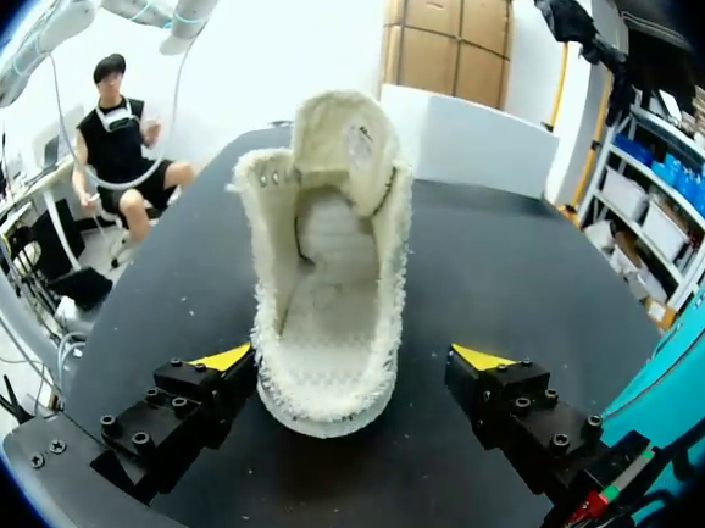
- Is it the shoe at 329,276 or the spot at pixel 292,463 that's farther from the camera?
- The shoe at 329,276.
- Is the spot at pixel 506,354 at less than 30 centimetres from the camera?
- Yes.
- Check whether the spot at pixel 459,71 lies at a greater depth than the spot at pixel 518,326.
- Yes.
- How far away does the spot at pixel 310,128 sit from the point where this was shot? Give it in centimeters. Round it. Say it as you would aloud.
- Fourteen centimetres.
